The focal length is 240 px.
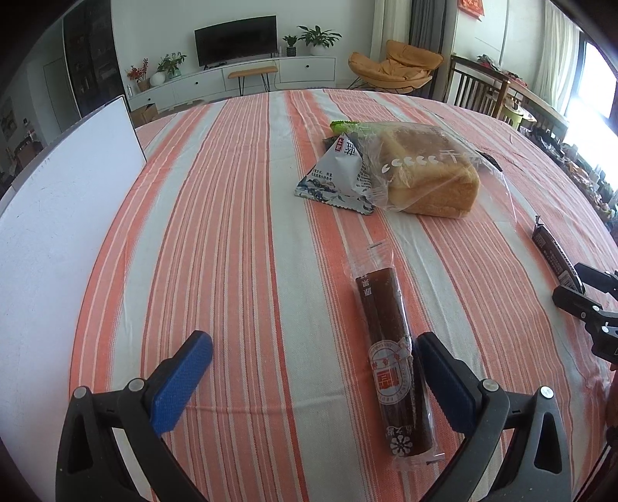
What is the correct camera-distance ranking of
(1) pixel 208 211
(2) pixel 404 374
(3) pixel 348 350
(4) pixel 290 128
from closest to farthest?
(2) pixel 404 374
(3) pixel 348 350
(1) pixel 208 211
(4) pixel 290 128

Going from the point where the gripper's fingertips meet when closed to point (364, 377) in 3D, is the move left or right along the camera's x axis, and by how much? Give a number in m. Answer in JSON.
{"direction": "right", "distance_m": 0.026}

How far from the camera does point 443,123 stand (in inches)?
11.93

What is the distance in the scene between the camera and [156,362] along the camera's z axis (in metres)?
0.103

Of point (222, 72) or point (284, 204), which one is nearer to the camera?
point (284, 204)

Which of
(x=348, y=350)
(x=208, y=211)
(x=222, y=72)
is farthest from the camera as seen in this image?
(x=222, y=72)

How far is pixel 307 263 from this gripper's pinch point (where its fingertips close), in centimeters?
3.8

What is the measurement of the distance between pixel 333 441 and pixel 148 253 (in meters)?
0.168

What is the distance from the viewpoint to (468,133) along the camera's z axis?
29.3cm

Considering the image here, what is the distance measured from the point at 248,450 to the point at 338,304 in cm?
8.8

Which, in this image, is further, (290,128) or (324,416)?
(290,128)

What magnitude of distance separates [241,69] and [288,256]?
259.4 centimetres

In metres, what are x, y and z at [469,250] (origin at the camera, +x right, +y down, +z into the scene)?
(0.115, -0.011, 0.147)

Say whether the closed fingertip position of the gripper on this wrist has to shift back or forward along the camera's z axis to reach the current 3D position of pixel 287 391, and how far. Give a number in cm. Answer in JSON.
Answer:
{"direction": "back", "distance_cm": 3.1}

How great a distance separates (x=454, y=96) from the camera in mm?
1491

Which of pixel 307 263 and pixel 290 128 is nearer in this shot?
pixel 307 263

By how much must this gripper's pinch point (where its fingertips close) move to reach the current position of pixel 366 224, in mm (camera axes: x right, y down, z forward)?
(38, -63, 29)

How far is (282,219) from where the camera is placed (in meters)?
0.162

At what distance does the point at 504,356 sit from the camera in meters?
0.101

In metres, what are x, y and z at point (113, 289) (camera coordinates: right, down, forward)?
(-0.143, 0.017, 0.128)

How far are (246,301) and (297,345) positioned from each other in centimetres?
3.7

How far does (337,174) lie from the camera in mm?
154

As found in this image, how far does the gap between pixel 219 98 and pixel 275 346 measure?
2719 mm

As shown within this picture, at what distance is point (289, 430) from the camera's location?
0.291ft

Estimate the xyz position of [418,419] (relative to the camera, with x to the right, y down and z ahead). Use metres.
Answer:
(0.046, 0.066, 0.079)

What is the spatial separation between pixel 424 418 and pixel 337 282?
8.6cm

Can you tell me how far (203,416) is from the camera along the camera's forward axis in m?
0.090
